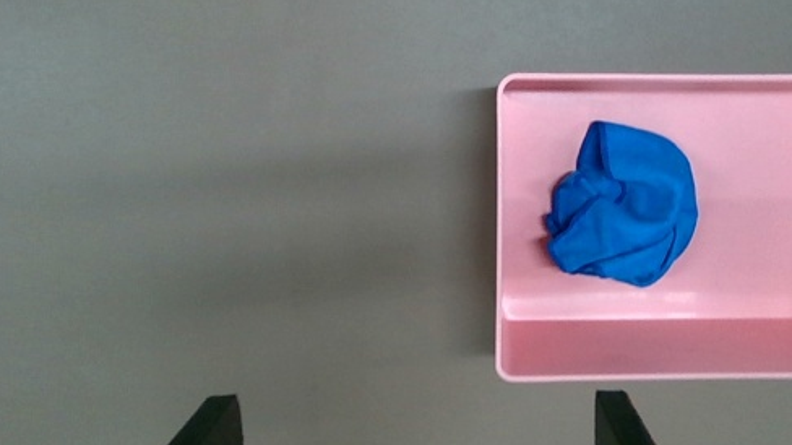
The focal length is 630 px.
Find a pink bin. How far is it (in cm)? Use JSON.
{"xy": [786, 288], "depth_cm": 59.4}
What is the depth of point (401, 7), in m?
0.55
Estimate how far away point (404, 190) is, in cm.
57.7
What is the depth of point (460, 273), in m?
0.59
